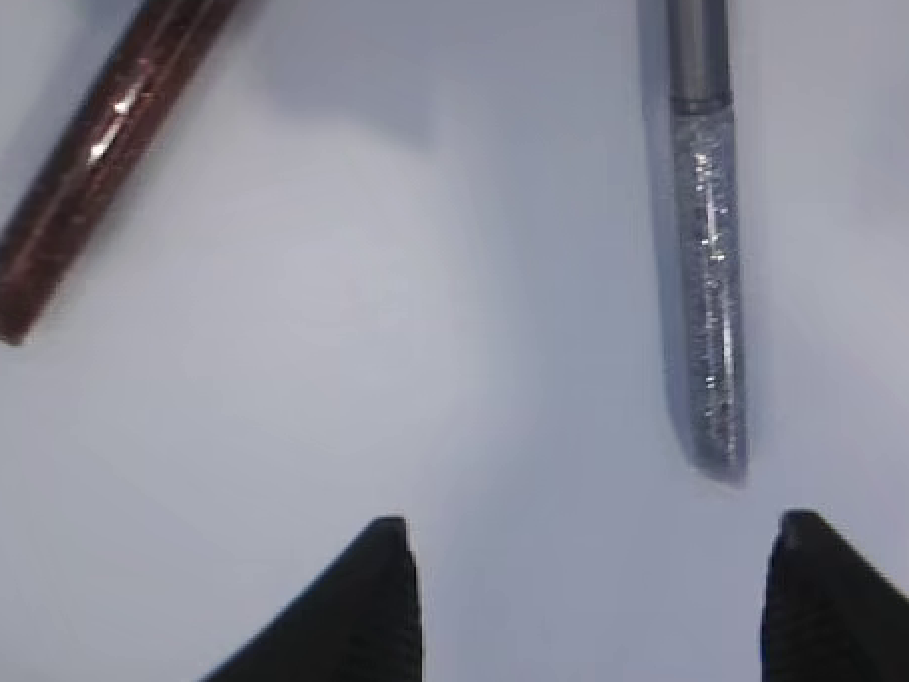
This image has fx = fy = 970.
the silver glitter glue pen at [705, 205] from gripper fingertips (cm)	11.9
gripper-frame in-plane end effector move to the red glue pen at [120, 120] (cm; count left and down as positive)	9.0, -3.2
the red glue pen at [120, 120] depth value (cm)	19.2
